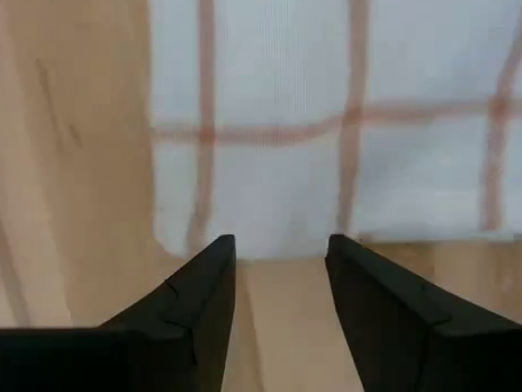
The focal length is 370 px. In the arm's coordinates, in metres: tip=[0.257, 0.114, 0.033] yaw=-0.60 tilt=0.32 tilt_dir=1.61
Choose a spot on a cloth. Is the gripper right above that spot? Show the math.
Cloth: pixel (385, 114)
Spot straight below the gripper: (299, 224)
Offset right in the image: about 0.032 m
Offset up in the image: about 0.045 m
Image right, in the arm's axes = (cos(yaw), sin(yaw)) = (cos(-0.60), sin(-0.60)) = (0.825, -0.565)
Image up, in the arm's axes = (-sin(yaw), cos(yaw)) = (0.565, 0.825)
Move = offset right * image right + offset up * image up = 0.032 * (0.825, -0.565) + 0.045 * (0.565, 0.825) = (0.052, 0.019) m
Target = tip + move = (0.257, 0.114) + (0.052, 0.019) = (0.309, 0.133) m
Length of the move = sqrt(0.052^2 + 0.019^2) = 0.055 m
Lined up (within 0.02 m)? 0.055 >= 0.02, so no
